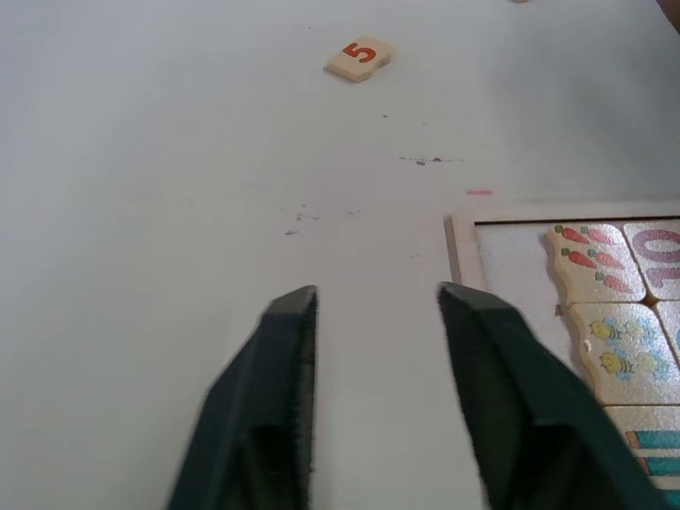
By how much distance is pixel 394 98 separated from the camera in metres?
0.234

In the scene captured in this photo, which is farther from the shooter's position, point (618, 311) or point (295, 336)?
point (618, 311)

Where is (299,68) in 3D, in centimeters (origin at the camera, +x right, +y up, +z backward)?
(-2.6, 11.3, -25.5)

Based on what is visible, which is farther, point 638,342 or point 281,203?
point 281,203

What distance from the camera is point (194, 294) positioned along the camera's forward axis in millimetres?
172

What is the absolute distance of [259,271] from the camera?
17.7 centimetres

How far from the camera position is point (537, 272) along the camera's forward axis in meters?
0.164

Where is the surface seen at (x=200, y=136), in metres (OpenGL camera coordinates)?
(-0.077, 0.064, -0.227)

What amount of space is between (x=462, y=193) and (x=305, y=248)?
0.251ft

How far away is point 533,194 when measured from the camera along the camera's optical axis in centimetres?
18.9

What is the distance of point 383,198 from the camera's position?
195 millimetres

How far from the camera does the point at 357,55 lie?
0.254 meters

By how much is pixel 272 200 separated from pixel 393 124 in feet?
0.254

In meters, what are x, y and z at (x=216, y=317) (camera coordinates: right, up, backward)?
(-0.050, -0.025, -0.166)

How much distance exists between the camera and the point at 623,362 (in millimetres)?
139

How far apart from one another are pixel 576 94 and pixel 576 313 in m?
0.138

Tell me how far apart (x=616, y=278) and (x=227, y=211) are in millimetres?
165

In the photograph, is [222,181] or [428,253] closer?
[428,253]

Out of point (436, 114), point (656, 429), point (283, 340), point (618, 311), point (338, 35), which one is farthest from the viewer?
point (338, 35)

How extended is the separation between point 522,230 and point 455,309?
0.352 feet

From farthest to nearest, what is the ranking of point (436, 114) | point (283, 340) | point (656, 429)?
point (436, 114)
point (656, 429)
point (283, 340)

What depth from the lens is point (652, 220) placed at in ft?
0.577

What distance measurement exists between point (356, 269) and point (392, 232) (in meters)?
0.024
